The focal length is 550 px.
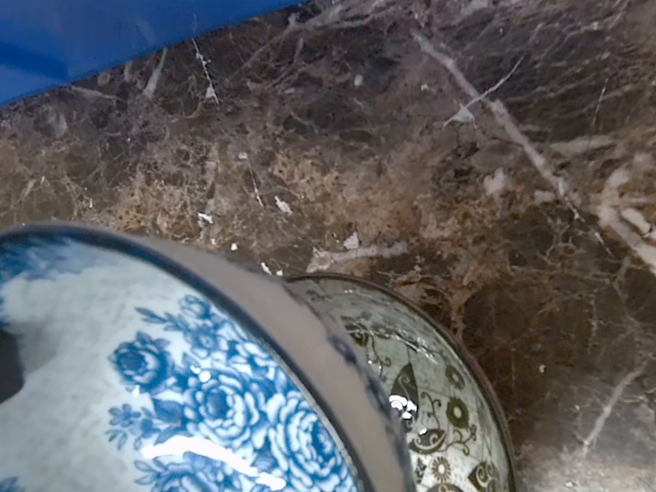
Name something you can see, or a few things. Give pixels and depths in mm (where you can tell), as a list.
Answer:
- black-white bowl [452, 479]
- blue-floral bowl [147, 479]: 152 mm

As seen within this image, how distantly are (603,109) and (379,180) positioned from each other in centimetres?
8.5

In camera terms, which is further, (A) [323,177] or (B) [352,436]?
(A) [323,177]

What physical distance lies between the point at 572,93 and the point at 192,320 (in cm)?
13.5

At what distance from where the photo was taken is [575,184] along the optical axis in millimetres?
172

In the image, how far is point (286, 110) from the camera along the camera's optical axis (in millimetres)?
240

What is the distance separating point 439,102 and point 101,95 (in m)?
0.17

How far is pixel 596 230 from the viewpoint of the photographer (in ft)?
0.55

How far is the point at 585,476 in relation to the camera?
16.5 centimetres

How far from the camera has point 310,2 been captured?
0.770 ft

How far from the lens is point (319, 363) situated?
0.281 ft

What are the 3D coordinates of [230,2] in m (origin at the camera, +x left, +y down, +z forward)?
(0.033, -0.086, 0.234)

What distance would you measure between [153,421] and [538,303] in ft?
0.40

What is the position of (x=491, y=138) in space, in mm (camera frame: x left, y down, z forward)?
(-59, -36, 190)

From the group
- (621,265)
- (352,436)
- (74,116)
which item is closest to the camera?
(352,436)

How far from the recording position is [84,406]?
146 millimetres

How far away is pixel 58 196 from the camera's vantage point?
316 mm
